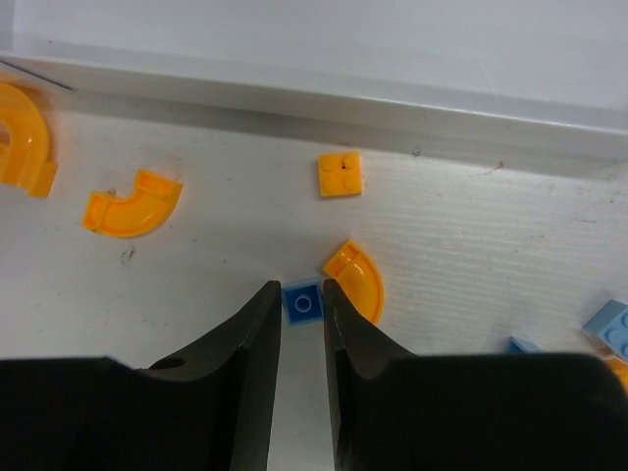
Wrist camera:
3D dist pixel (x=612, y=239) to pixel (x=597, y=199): 0.017 metres
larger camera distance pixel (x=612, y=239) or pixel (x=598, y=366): pixel (x=612, y=239)
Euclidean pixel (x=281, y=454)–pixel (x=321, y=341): 0.055 metres
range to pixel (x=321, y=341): 0.162 metres
